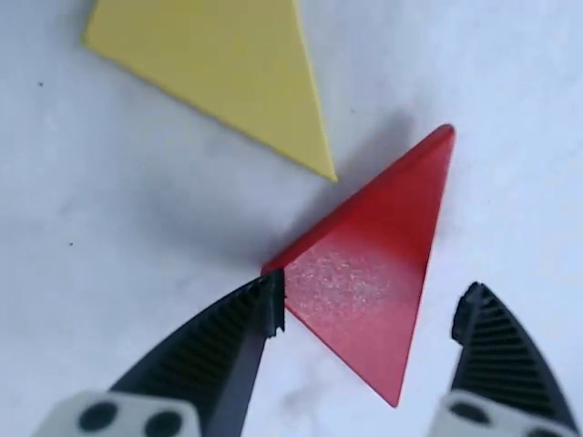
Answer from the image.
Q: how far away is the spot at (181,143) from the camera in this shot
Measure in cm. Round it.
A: 10 centimeters.
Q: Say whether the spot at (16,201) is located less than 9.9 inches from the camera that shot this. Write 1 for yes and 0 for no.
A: 1
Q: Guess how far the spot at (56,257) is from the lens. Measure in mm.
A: 109 millimeters.
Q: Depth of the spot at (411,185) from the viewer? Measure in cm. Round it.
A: 12 centimeters.
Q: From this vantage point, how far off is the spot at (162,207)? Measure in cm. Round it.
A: 11 centimeters.
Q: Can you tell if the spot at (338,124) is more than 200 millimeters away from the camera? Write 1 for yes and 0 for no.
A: 0
